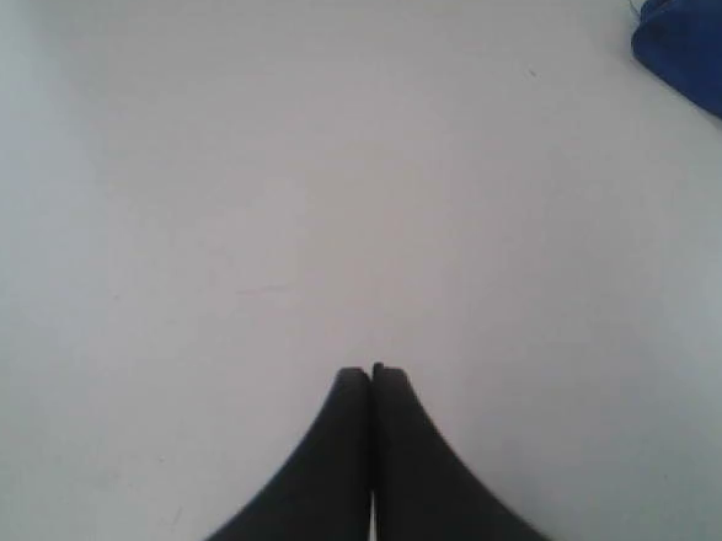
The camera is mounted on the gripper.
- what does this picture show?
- a mostly bare, pale surface with dark gripper fingers at the bottom and part of a dark blue object in the top right corner.
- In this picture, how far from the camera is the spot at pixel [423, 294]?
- approx. 26.9 cm
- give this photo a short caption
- gripper over a nearly empty surface
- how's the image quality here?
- it's a bit soft and blurry, with dull, muted lighting.
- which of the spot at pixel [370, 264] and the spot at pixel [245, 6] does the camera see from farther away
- the spot at pixel [245, 6]
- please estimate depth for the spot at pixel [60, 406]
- approx. 23.9 cm
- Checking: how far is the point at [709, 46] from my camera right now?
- approx. 37.8 cm
